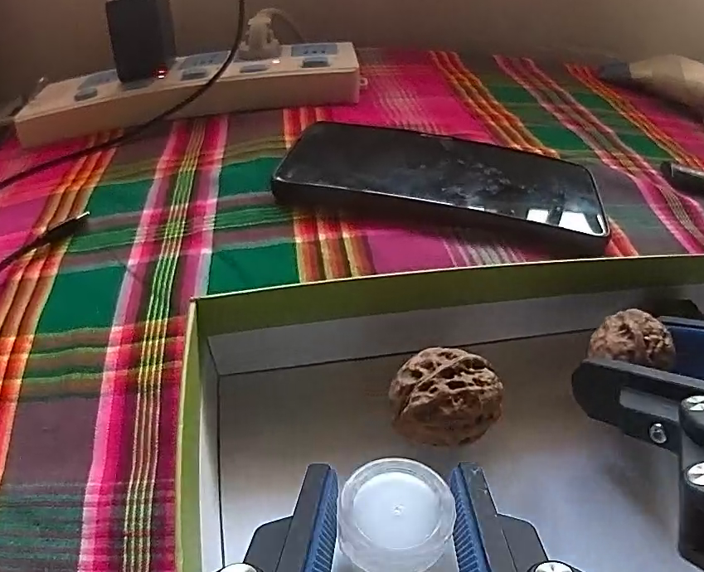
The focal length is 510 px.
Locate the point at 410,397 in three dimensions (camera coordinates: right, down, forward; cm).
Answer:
(1.5, 2.8, 12.7)

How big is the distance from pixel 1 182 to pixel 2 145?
81mm

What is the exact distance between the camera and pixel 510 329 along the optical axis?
0.169 metres

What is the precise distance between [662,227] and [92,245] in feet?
0.948

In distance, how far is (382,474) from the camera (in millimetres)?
114

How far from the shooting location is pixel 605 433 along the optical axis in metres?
0.145

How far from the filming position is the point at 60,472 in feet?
0.449

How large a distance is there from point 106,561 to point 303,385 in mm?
83

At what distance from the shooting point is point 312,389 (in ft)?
0.522

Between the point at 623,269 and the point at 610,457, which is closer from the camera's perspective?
the point at 610,457

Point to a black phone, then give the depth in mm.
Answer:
[442,182], 236 mm

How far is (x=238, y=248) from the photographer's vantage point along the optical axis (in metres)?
0.215

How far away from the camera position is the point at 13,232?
0.235m

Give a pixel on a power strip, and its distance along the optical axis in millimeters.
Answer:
(281, 84), 319 millimeters

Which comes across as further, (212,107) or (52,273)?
(212,107)

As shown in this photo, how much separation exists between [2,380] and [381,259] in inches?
6.35

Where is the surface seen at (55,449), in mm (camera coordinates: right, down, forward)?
(-100, 51, 143)

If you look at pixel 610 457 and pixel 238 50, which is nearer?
pixel 610 457

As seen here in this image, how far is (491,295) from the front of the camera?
158 mm

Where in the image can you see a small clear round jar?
(395, 513)
